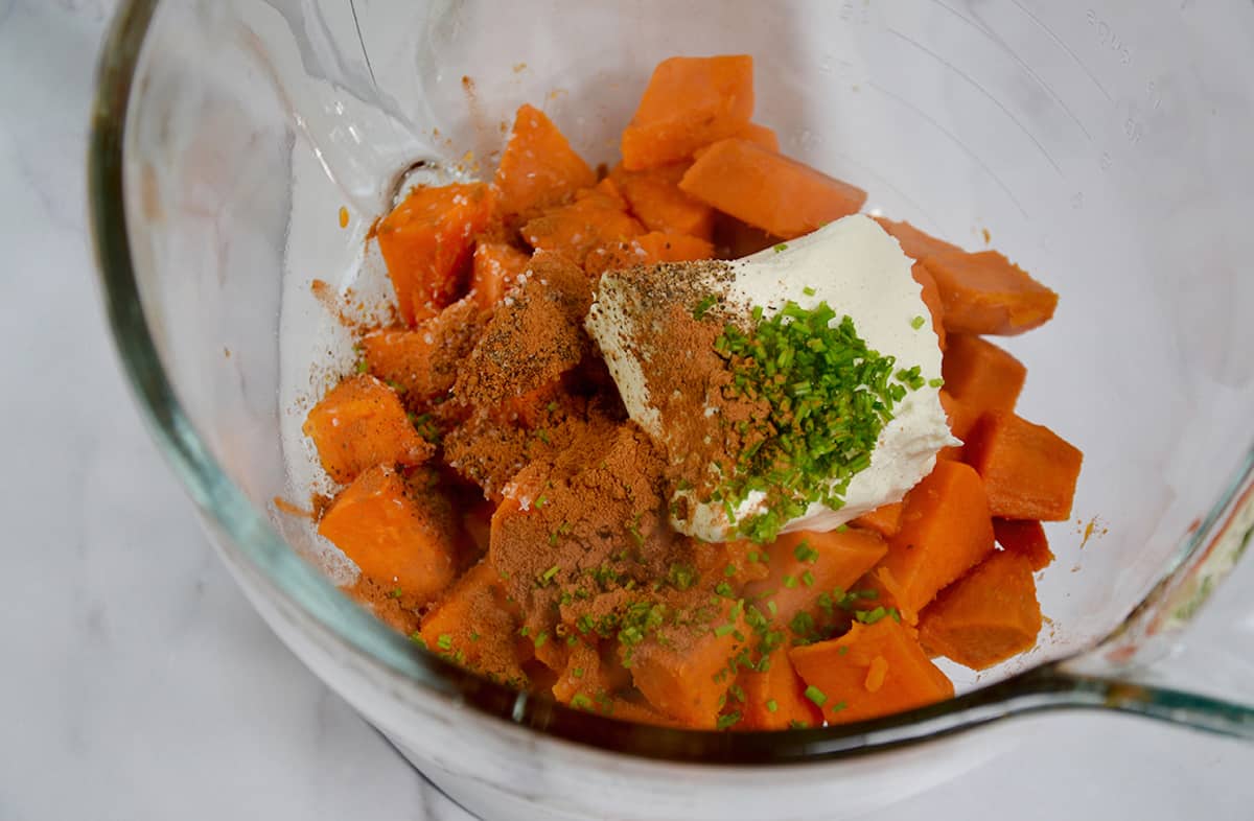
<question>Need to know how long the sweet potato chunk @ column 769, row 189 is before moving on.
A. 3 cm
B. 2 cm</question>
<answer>A. 3 cm</answer>
